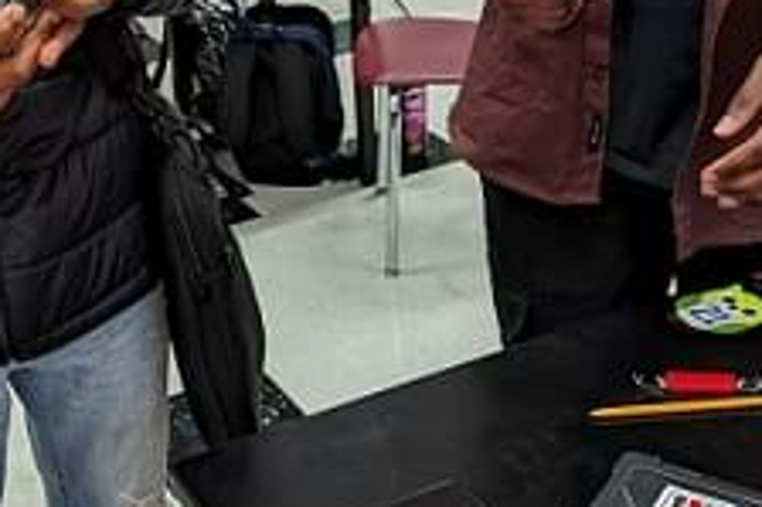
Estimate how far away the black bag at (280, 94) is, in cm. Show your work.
Edges: (280, 5), (280, 186)
Actual size: about 39.2 cm
Size in pixels = 186 - 5 = 181 px
Focal length: about 1390 px
Depth = focal length * actual size / size in pixels = 1390 * 39.2 / 181 = 301.0 cm
